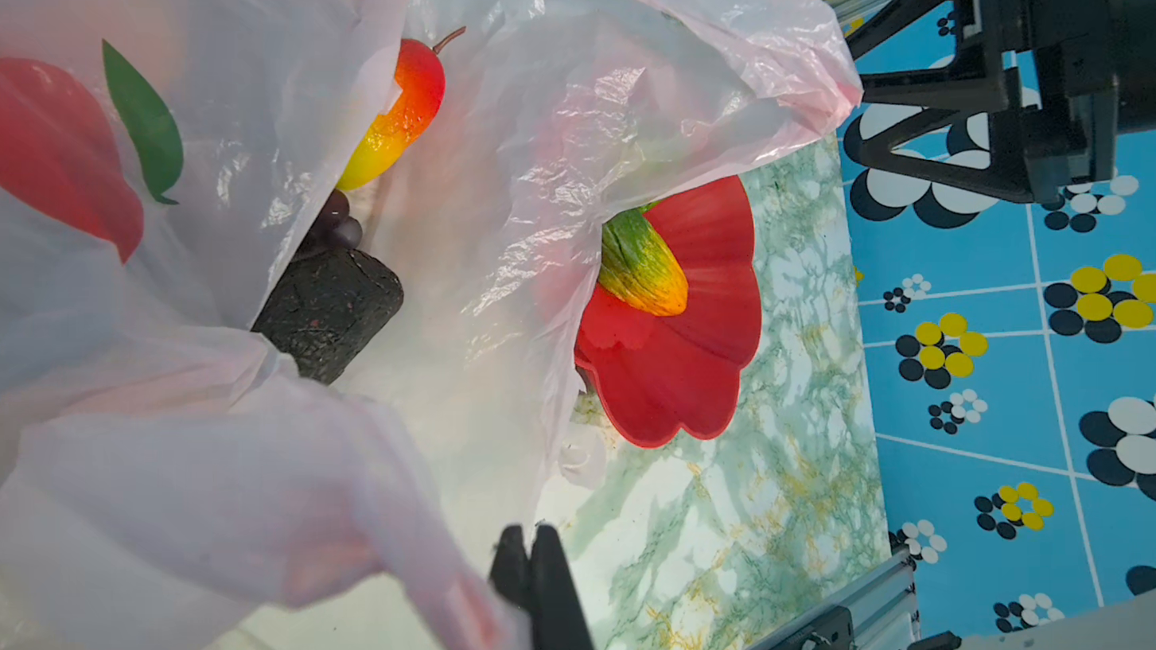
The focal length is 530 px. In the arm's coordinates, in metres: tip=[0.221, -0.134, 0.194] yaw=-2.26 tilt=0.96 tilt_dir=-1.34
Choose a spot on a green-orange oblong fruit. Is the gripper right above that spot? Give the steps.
Green-orange oblong fruit: pixel (644, 278)
Going straight down, the gripper lands at: (236, 463)
Offset right in the picture ≈ 0.228 m
Offset up in the picture ≈ 0.096 m
Picture right, in the arm's axes = (cos(yaw), sin(yaw)) = (cos(-2.26), sin(-2.26)) = (-0.636, -0.772)
Picture up, in the arm's axes = (-sin(yaw), cos(yaw)) = (0.772, -0.636)
Move = offset right * picture right + offset up * picture up = 0.228 * (-0.636, -0.772) + 0.096 * (0.772, -0.636) = (-0.071, -0.237) m
Target = tip + move = (0.221, -0.134) + (-0.071, -0.237) = (0.150, -0.371) m
Length of the move = sqrt((-0.071)^2 + (-0.237)^2) = 0.247 m
Lined up (within 0.02 m)? 0.247 >= 0.02, so no
